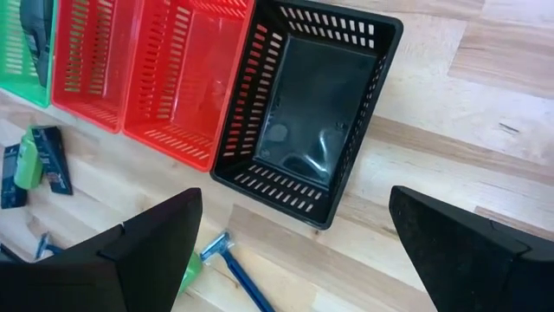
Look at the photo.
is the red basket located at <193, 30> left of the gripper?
Yes

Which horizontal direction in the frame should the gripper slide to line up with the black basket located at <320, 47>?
Right

